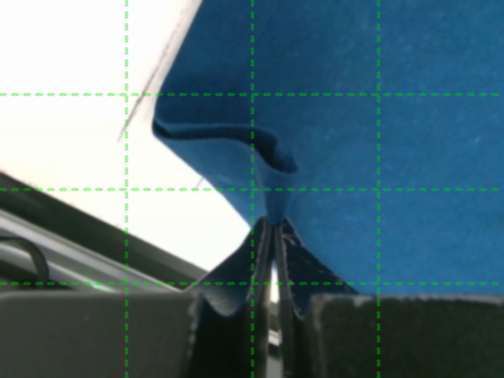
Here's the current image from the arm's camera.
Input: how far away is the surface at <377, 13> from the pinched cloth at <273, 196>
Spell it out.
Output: eight centimetres
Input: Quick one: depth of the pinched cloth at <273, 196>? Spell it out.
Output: sixteen centimetres
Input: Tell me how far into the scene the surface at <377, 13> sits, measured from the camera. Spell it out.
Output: fourteen centimetres
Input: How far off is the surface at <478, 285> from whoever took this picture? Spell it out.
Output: twenty-one centimetres
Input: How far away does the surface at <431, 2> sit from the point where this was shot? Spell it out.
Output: fourteen centimetres
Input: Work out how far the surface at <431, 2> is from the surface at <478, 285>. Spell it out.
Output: fifteen centimetres
